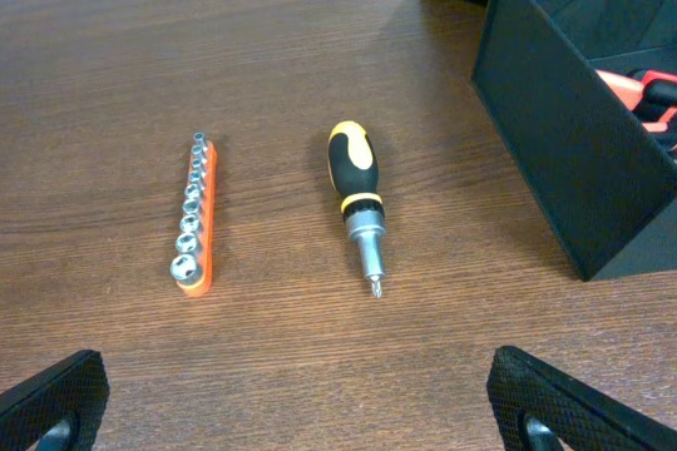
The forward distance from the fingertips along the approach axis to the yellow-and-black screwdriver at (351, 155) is 171 mm.
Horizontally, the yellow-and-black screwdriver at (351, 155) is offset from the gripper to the right.
